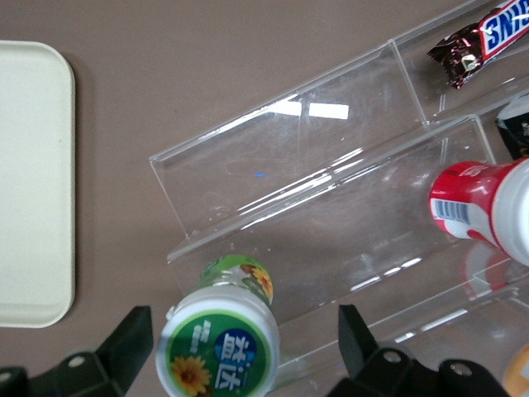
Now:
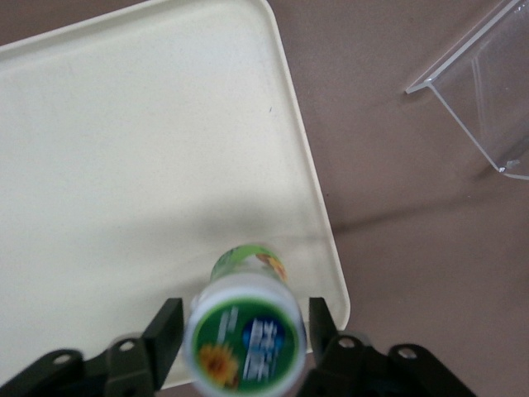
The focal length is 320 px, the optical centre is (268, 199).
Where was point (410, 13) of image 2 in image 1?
[176, 107]
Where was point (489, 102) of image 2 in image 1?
[217, 185]
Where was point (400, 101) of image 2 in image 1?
[154, 165]
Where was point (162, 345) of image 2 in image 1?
on the gripper
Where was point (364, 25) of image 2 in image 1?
[142, 104]
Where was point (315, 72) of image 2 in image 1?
[100, 125]
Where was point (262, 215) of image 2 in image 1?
[32, 214]
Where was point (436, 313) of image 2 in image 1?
hidden
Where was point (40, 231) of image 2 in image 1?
out of view
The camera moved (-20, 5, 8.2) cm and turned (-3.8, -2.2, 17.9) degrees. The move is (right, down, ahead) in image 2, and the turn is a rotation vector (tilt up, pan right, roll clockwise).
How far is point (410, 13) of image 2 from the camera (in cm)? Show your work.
Same point in image 1: (176, 107)
Lens distortion: small
Without the rotation = (176, 107) rotated by (3.8, 2.2, -17.9) degrees = (160, 117)
Disparity in x = 160 - 410 = -250 px
Pixels from centre = 160 - 268 = -108 px
Depth = (focal length × move right - pixels from centre × move ahead) / disparity = (320 × (-20) - (-108) × 8.2) / (-250) = (-6400 - (-885.6)) / (-250) = -5514.4 / (-250) = 22.1 cm
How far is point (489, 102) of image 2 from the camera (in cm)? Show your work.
Same point in image 1: (217, 185)
Lens distortion: small
Without the rotation = (217, 185) rotated by (3.8, 2.2, -17.9) degrees = (224, 179)
Disparity in x = 224 - 489 = -265 px
Pixels from centre = 224 - 268 = -44 px
Depth = (focal length × move right - pixels from centre × move ahead) / disparity = (320 × (-20) - (-44) × 8.2) / (-265) = (-6400 - (-360.8)) / (-265) = -6039.2 / (-265) = 22.8 cm
